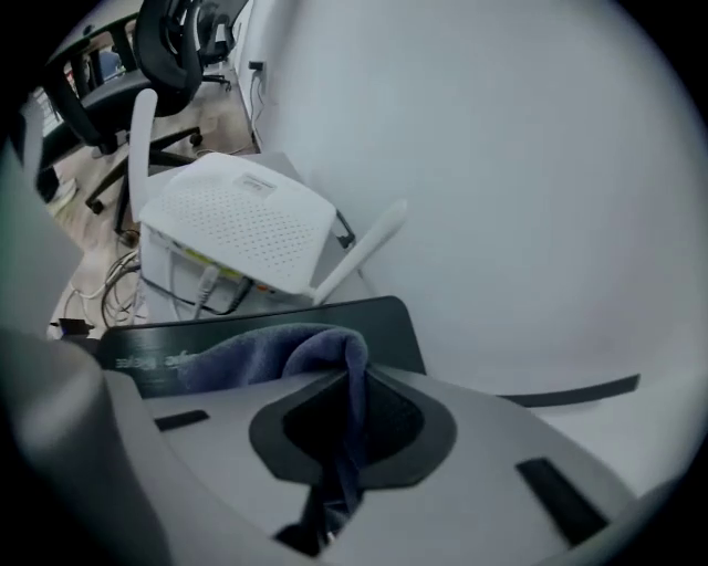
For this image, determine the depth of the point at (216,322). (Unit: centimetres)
about 8.4 cm
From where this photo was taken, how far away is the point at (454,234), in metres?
about 0.139 m
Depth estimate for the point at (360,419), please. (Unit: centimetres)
about 9.1 cm
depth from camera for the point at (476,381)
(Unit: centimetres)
about 15.9 cm
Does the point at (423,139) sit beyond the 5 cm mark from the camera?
yes
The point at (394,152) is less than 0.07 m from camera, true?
no
